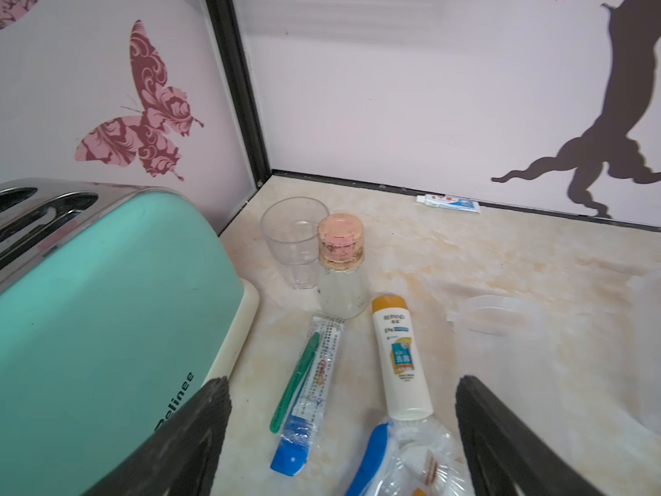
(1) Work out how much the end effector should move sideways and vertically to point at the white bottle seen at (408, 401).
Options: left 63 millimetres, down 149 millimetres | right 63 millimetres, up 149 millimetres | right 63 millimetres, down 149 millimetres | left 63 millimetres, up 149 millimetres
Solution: right 63 millimetres, down 149 millimetres
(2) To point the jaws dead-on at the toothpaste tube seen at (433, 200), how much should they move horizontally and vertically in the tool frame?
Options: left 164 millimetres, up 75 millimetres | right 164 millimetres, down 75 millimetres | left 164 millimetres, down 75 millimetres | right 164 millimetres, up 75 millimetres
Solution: right 164 millimetres, down 75 millimetres
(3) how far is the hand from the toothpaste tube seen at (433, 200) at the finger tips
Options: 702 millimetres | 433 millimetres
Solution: 433 millimetres
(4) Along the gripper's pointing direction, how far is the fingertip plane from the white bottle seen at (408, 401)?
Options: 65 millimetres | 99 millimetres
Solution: 99 millimetres
